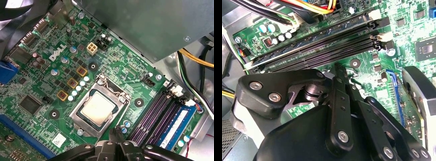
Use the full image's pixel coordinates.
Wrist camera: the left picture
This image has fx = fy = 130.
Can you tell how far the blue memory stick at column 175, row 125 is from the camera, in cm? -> 15.2cm
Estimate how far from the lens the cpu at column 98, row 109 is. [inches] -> 6.3in
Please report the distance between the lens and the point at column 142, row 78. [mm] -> 175mm
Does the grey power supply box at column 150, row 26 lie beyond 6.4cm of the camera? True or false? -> true
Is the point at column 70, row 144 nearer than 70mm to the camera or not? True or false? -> false
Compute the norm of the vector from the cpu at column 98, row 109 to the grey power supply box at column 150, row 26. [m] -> 0.107m
